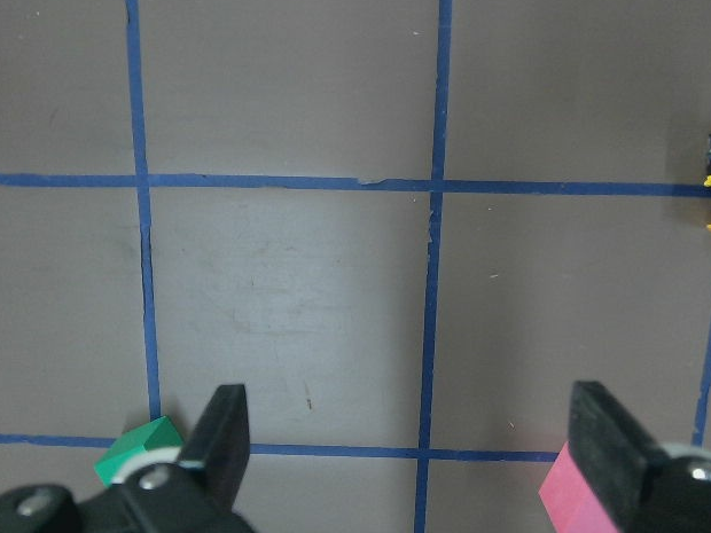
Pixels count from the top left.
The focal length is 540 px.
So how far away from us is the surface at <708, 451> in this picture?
Approximately 18.2 in.
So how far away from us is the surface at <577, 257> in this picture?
Approximately 17.2 in.
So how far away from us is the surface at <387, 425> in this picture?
Approximately 18.7 in.
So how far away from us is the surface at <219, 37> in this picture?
Approximately 16.4 in.
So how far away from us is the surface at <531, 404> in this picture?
Approximately 18.2 in.
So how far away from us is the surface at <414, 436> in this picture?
Approximately 18.7 in.
